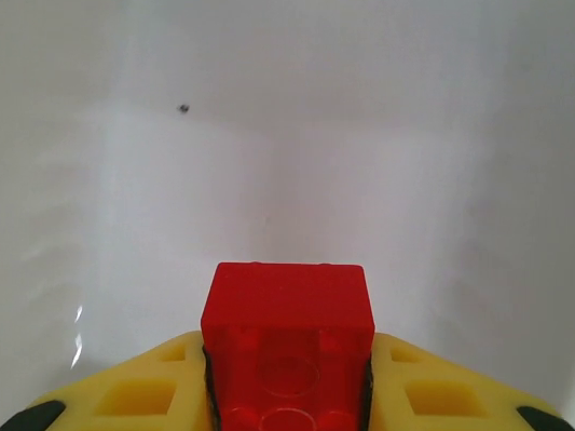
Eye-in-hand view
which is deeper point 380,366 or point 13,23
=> point 13,23
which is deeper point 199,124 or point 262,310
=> point 199,124
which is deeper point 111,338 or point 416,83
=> point 111,338
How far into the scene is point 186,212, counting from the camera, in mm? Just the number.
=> 156
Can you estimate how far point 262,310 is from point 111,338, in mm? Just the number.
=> 114
